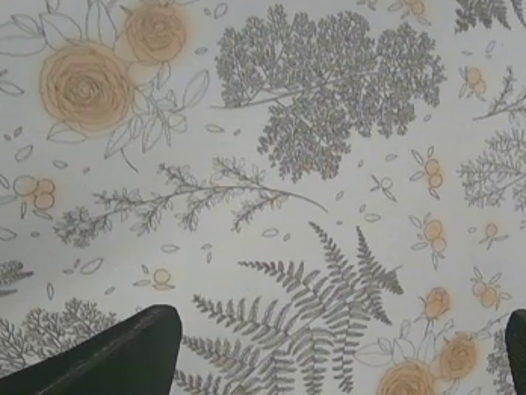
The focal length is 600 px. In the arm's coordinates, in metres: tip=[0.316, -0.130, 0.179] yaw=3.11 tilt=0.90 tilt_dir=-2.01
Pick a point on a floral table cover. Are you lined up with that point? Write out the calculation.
Floral table cover: pixel (349, 121)
Spot straight below the gripper: (197, 262)
Gap right in the picture ≈ 0.082 m
Gap up in the picture ≈ 0.074 m
Picture right, in the arm's axes = (cos(yaw), sin(yaw)) = (cos(3.11), sin(3.11)) = (-1.000, 0.032)
Picture up, in the arm's axes = (-sin(yaw), cos(yaw)) = (-0.032, -1.000)
Move = gap right * picture right + gap up * picture up = 0.082 * (-1.000, 0.032) + 0.074 * (-0.032, -1.000) = (-0.084, -0.071) m
Target = tip + move = (0.316, -0.130) + (-0.084, -0.071) = (0.232, -0.201) m
Distance to move = sqrt((-0.084)^2 + (-0.071)^2) = 0.110 m
Lined up (within 0.02 m)? 0.110 >= 0.02, so no
